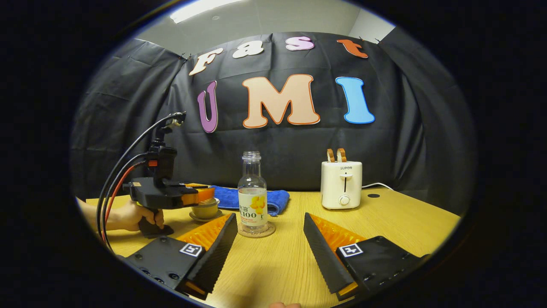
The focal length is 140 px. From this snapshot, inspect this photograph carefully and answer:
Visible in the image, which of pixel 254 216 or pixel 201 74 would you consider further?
pixel 201 74

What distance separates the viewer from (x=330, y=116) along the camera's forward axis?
1.891 ft

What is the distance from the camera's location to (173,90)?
82.5 centimetres

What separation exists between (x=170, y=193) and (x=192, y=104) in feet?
2.73

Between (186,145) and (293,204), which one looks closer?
(293,204)

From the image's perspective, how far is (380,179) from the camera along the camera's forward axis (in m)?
0.53

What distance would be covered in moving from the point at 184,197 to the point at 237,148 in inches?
19.47

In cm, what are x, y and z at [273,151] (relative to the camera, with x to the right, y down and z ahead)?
(-0.4, -3.1, 65.0)

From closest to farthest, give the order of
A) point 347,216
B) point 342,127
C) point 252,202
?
point 252,202, point 347,216, point 342,127

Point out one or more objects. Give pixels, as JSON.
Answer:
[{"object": "water bottle", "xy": [252, 192]}]

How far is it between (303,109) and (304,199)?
0.46 m

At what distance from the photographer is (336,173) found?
0.37m

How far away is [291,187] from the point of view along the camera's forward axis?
658 millimetres

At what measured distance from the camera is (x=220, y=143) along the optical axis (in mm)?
718

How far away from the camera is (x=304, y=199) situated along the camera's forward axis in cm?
53.7

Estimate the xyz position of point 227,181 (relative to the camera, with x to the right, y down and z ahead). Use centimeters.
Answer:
(-26.8, 15.7, 73.4)

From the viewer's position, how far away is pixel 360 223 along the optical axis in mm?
262

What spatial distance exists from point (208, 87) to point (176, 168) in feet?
2.02
